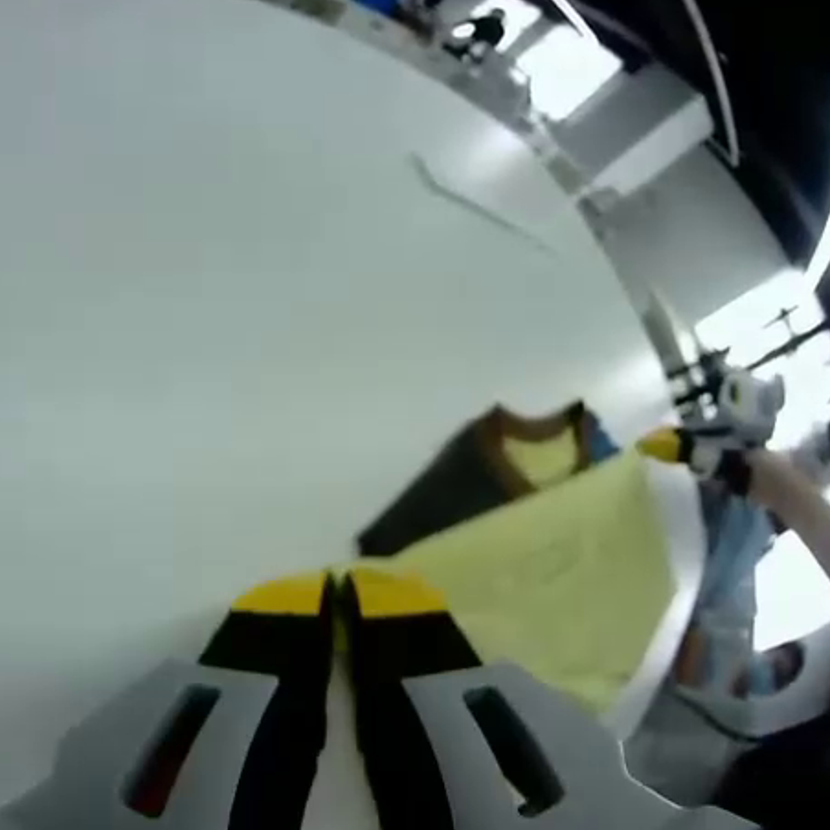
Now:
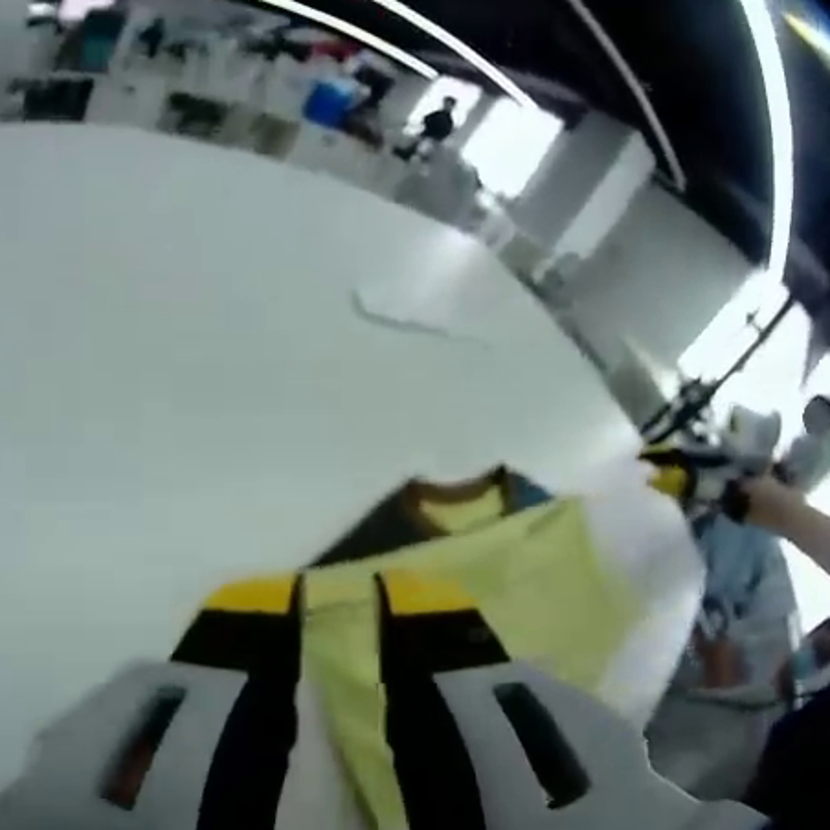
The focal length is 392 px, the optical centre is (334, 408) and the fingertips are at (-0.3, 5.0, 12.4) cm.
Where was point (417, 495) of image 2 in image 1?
[500, 429]
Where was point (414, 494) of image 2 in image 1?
[496, 428]
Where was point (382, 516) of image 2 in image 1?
[458, 458]
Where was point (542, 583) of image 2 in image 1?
[604, 557]
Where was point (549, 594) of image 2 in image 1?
[608, 571]
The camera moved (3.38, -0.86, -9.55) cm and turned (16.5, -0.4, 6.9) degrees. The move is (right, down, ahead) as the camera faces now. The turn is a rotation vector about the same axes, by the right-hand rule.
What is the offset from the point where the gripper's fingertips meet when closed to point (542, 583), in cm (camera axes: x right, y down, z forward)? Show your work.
Match in image 1: (604, 557)
Lens distortion: too large to triangulate
Depth by eye ≈ 27.9 cm
Right of the camera ≈ 18.0 cm
Down from the camera ≈ 15.1 cm
Offset = (right, down, depth) - fingertips = (18.0, 15.1, 27.9) - (-0.3, 5.0, 12.4) = (18.3, 10.1, 15.5) cm
Is that point where the fingertips would close? no
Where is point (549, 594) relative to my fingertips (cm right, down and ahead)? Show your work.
Match in image 1: (608, 571)
Lens distortion: too large to triangulate
Depth by eye ≈ 27.4 cm
Right of the camera ≈ 18.7 cm
Down from the camera ≈ 16.1 cm
Offset = (right, down, depth) - fingertips = (18.7, 16.1, 27.4) - (-0.3, 5.0, 12.4) = (19.0, 11.1, 15.0) cm
Is that point where the fingertips would close? no
